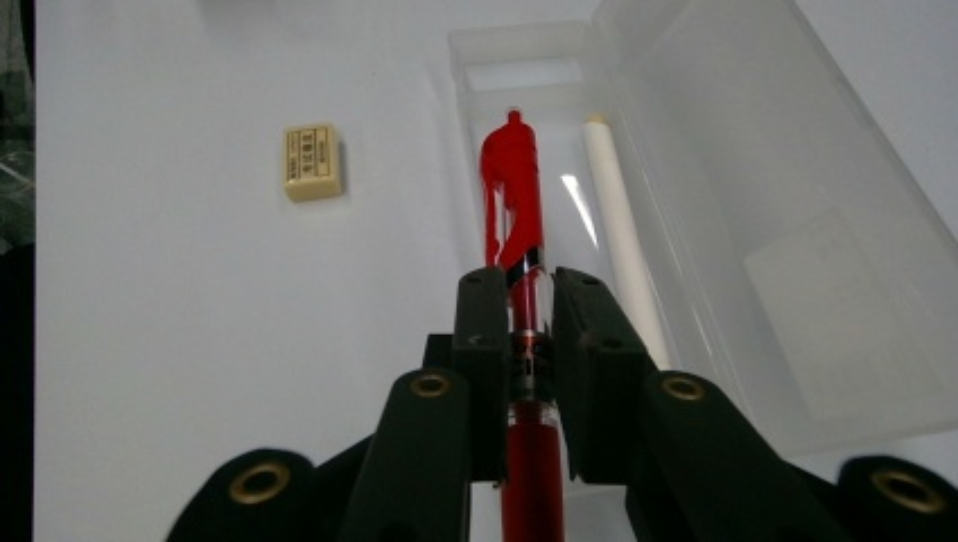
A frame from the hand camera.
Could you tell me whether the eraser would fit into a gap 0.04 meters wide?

yes

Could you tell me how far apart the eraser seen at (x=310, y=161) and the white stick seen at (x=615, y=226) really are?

roughly 0.132 meters

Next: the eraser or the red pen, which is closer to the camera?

the red pen

